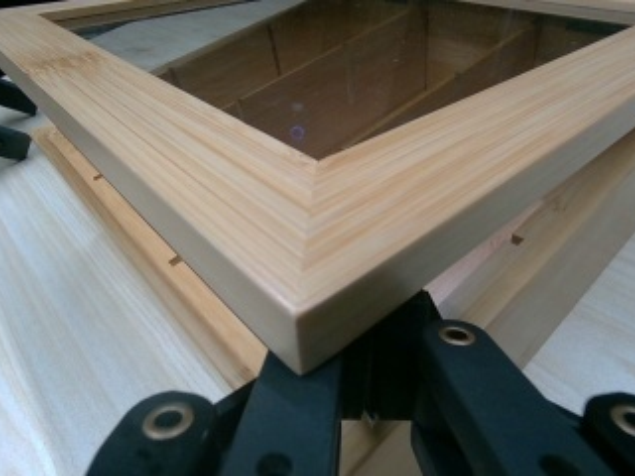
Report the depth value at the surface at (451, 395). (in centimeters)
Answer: Approximately 6.1 centimeters.
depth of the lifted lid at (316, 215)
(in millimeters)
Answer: Estimated at 71 millimeters.
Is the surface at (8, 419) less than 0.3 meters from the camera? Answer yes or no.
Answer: yes
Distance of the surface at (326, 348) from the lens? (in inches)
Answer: Its depth is about 2.6 inches.
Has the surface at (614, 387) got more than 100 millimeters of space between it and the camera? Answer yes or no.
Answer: yes
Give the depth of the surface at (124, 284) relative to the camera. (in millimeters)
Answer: About 239 millimeters from the camera.
